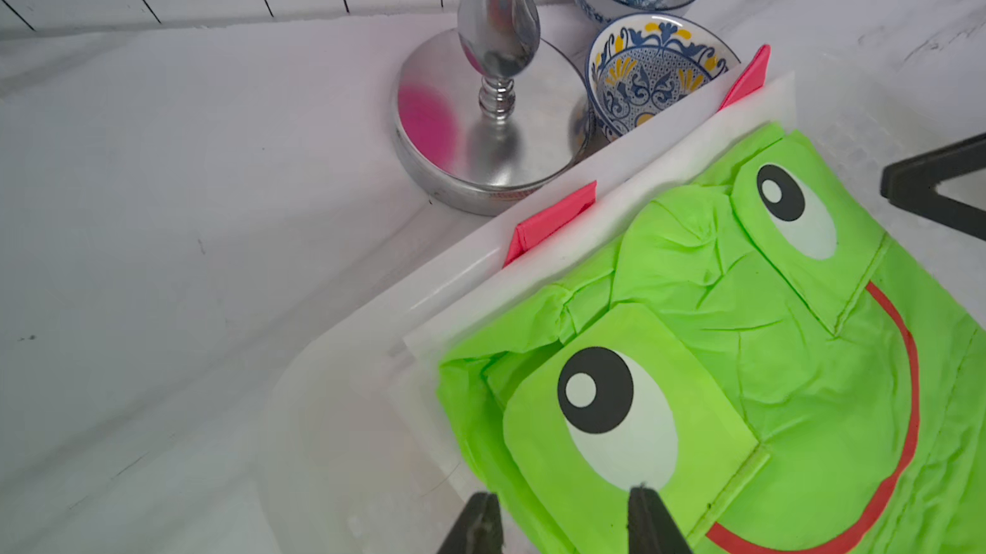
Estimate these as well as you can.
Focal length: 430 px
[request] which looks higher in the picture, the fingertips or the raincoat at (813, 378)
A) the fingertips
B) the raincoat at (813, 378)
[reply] B)
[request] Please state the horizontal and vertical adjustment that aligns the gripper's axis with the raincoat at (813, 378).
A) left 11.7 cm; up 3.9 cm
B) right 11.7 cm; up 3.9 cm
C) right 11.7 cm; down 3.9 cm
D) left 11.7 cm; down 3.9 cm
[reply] C)
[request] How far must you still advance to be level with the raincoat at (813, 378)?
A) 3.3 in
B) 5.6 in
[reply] A)
